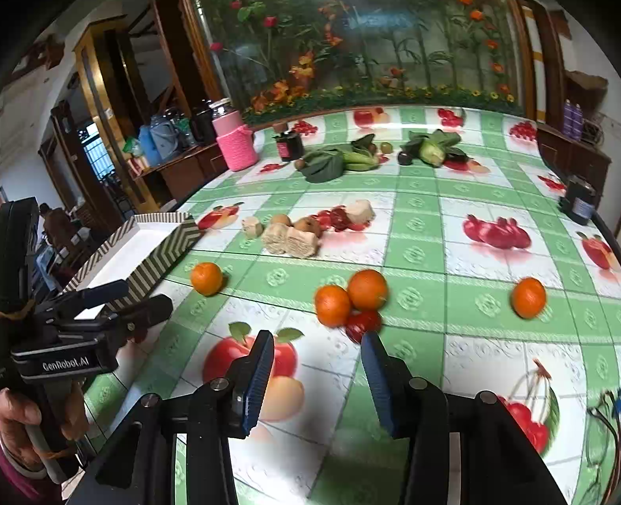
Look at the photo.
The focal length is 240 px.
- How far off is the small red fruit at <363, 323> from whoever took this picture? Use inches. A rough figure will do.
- Approximately 6 in
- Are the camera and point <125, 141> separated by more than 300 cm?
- Nope
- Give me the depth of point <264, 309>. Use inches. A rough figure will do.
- Approximately 8 in
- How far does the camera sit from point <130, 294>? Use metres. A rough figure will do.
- Approximately 0.24 m
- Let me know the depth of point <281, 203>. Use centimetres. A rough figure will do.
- Approximately 36 cm
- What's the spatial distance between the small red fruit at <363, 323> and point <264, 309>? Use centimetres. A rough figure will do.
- Approximately 9 cm
